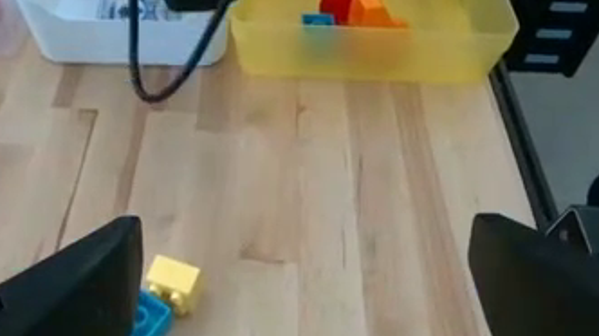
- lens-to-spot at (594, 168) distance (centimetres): 164.6
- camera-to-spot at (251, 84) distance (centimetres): 54.1
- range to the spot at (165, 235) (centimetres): 43.6
